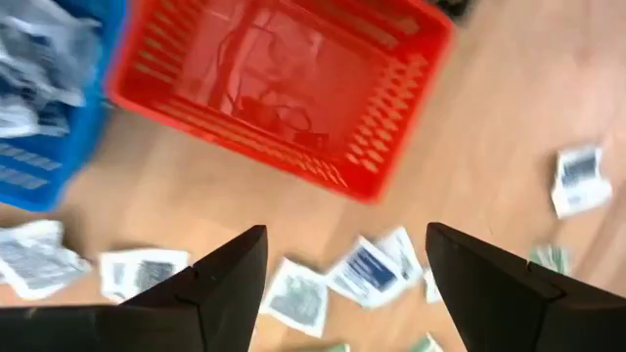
How far left or right of the fingertips is the blue tray at (42, 159)?
17.4cm to the left or so.
How far left or right of the fingertips is the white packet at (294, 302)?
2.6cm to the left or so.
How far left or right of the fingertips is the small packet at (581, 190)?
21.9cm to the right or so.
What's the depth of the white packet at (294, 302) in this frame?
Depth: 24.4cm.
What's the image-vertical offset of the white packet at (294, 302) from the gripper's line in the wrist camera?
Looks like 11.7cm down.
Forward gap along the tool axis between gripper tips and the blue tray at (42, 159)?
8.3cm ahead.
The blue tray at (42, 159): how far above or below the gripper axis, as the wrist camera sees it?
0.2cm up in the wrist view.
